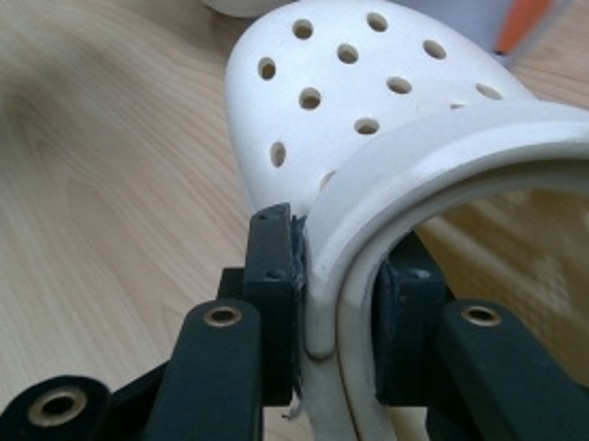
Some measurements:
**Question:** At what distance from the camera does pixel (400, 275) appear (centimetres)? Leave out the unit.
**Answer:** 7.6

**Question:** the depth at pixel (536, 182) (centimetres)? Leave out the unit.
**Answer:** 8.2

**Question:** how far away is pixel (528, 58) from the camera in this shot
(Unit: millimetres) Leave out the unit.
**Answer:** 233

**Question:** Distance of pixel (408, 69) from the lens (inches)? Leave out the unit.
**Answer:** 4.9

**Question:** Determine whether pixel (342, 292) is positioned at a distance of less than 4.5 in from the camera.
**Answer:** Yes

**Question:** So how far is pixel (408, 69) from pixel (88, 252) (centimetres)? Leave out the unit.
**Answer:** 21.3

